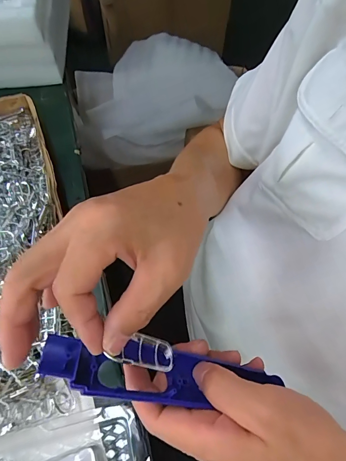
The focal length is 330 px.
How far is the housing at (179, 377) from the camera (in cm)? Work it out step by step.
Opposite edges: (42, 356), (285, 385)
True size ≈ 17.2 cm
Size in pixels = sqrt((285 - 42)^2 + (385 - 356)^2) = 245 px
Depth = focal length * true size / size in pixels = 330 * 17.2 / 245 = 23.2 cm
